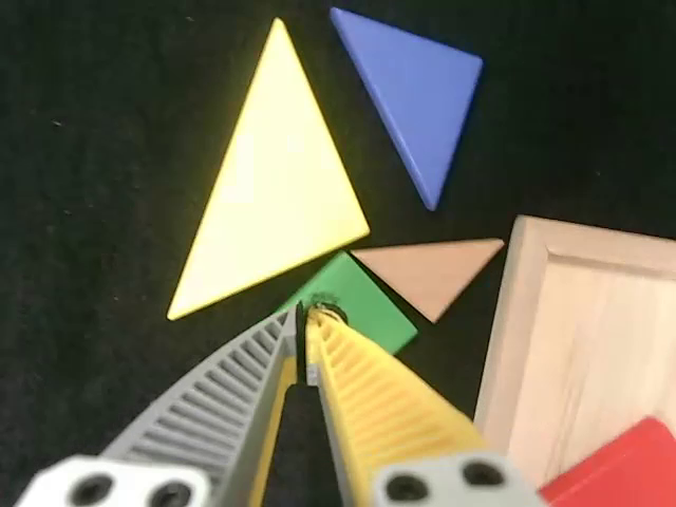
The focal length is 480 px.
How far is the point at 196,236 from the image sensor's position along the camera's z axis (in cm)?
15.3

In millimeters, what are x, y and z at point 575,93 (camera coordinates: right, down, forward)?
(80, -49, 155)

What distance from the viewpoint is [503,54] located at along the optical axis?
0.15m

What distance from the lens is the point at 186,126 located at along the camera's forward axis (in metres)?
0.15

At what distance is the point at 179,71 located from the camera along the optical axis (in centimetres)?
14.7

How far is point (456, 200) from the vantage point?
0.16 meters

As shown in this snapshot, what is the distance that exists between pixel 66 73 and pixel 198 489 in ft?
0.43

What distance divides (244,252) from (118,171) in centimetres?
4.6

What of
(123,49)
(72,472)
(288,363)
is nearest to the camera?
(72,472)

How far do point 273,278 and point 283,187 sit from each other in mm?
29

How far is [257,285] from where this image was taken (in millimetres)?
154

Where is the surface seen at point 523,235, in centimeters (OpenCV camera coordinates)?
(6.3, -0.4, 15.4)

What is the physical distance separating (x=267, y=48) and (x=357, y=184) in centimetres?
5.0

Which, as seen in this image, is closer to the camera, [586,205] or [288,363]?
[288,363]

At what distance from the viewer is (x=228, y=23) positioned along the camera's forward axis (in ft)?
0.48

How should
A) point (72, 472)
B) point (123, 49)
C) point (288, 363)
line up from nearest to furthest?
point (72, 472) < point (288, 363) < point (123, 49)

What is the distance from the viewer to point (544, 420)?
164mm

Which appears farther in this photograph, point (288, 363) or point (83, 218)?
point (83, 218)

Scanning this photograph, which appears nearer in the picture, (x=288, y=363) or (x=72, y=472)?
(x=72, y=472)

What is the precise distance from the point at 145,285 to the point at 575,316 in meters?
0.14

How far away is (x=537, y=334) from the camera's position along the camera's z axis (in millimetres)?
161

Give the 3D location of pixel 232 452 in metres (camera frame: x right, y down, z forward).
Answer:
(-0.016, 0.034, 0.080)

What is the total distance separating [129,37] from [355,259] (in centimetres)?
9.6
